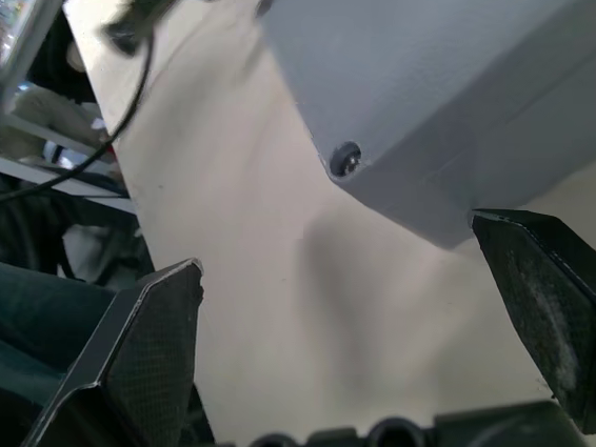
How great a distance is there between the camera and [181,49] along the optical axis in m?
0.260

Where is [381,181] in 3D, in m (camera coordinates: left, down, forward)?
(-0.017, -0.009, 0.083)

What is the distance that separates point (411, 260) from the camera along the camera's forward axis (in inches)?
4.92

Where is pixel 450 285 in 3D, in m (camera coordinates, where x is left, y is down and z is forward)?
(-0.043, 0.018, 0.116)

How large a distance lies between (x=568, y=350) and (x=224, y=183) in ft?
0.495

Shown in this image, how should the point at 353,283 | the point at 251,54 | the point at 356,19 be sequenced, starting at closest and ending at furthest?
the point at 356,19 → the point at 353,283 → the point at 251,54

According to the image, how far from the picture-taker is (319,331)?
0.440ft

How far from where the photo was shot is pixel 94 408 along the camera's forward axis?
0.063m

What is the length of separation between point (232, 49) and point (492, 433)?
224 mm

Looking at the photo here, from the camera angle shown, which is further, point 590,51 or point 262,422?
point 262,422

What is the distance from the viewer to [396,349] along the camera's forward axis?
118 millimetres

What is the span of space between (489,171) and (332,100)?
39 millimetres

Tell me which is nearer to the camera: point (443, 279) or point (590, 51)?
point (590, 51)

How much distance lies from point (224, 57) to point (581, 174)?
0.187m

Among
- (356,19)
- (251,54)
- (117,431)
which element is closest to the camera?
(117,431)

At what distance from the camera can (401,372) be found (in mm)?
115

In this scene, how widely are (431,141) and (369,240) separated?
6.2 cm

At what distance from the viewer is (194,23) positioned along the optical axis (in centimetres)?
26.3

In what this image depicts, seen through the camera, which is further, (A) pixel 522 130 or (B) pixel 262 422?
(B) pixel 262 422

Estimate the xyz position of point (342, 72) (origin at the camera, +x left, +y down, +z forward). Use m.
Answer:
(-0.010, -0.034, 0.090)

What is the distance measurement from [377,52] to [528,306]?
60mm

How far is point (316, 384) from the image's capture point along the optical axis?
0.421 ft

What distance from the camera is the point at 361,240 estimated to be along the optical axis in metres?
0.138
